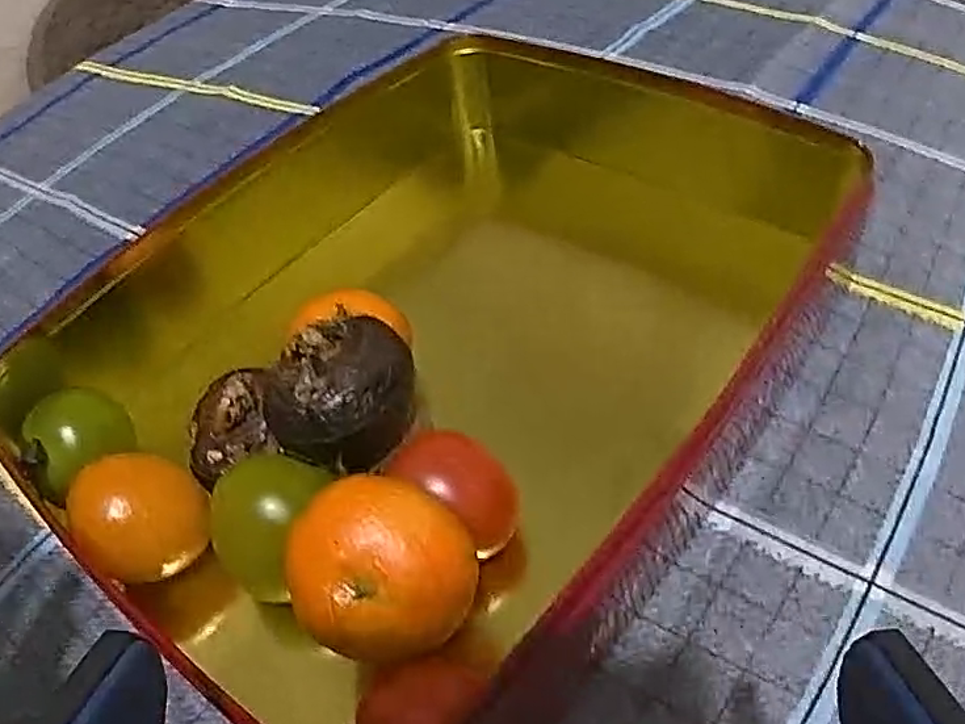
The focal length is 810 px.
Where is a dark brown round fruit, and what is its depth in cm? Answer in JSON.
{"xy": [343, 384], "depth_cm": 18.7}
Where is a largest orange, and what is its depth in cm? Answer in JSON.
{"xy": [378, 563], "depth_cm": 15.4}
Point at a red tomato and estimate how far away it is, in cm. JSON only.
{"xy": [444, 461], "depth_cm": 19.0}
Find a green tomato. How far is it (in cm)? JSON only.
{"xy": [261, 492], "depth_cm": 18.3}
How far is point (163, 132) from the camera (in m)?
0.383
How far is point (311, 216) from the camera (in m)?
0.286
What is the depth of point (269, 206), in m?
0.268
